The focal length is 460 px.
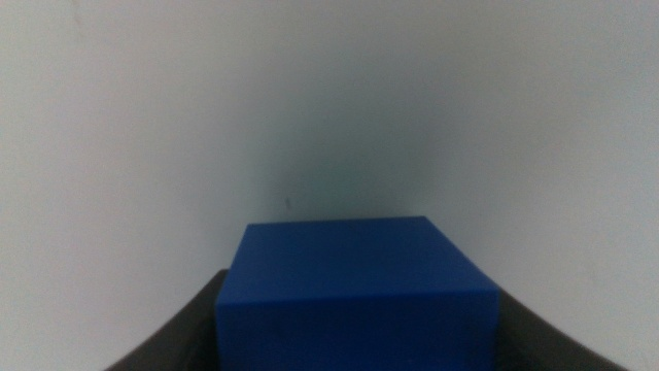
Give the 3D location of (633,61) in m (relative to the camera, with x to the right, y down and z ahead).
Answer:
(0.097, -0.041, 0.152)

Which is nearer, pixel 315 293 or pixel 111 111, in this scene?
pixel 315 293

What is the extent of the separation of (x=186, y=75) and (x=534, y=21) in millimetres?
106

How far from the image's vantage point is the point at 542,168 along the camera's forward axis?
0.157 metres

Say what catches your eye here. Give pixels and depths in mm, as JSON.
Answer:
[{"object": "blue cube", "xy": [355, 294], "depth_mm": 92}]

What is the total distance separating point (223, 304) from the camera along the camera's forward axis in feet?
0.296

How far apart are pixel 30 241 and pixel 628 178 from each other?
0.195 meters

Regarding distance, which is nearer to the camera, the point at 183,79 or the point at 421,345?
the point at 421,345

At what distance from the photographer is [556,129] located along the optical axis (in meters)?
0.154

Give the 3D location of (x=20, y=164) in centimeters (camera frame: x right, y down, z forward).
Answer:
(-9.0, -0.7, 13.4)

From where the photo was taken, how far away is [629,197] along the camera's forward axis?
16.4 cm

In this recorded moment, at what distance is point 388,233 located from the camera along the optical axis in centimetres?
13.4

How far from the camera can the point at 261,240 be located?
12.8 cm

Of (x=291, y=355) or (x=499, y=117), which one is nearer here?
(x=291, y=355)

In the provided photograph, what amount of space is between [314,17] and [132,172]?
0.231 ft

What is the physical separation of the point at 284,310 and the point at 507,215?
0.321ft

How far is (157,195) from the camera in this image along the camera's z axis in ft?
0.462

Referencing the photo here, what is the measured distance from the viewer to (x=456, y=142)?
5.90 inches
